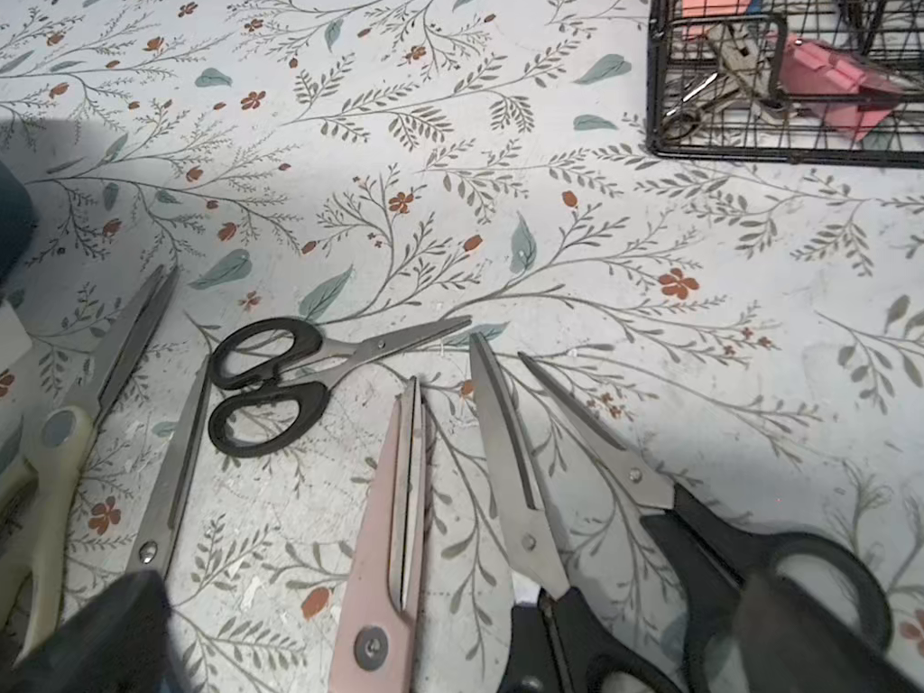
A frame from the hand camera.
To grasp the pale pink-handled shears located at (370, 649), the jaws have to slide left.
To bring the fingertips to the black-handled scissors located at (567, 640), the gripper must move 3.2 cm right, 9.6 cm down and 5.7 cm forward.
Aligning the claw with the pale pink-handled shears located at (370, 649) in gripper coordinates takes 3.1 cm left and 11.0 cm down.
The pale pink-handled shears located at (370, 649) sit 20.1 cm from the camera.
